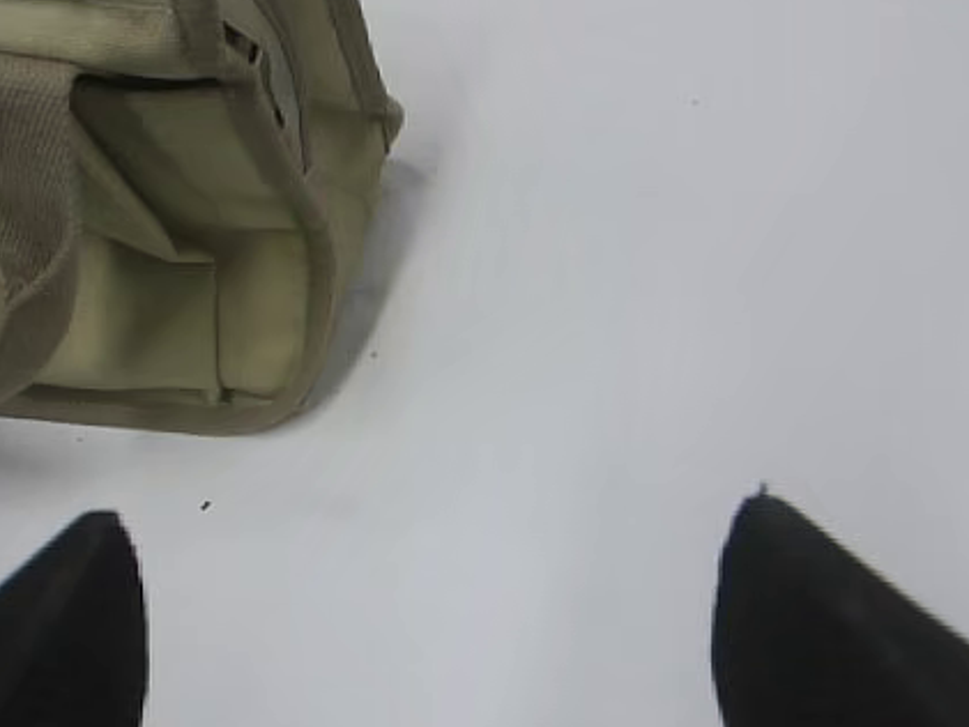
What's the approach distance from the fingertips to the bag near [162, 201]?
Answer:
0.245 meters.
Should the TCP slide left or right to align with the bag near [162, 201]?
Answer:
Left.
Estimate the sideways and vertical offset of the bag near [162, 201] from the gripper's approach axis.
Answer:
0.080 meters to the left, then 0.027 meters down.
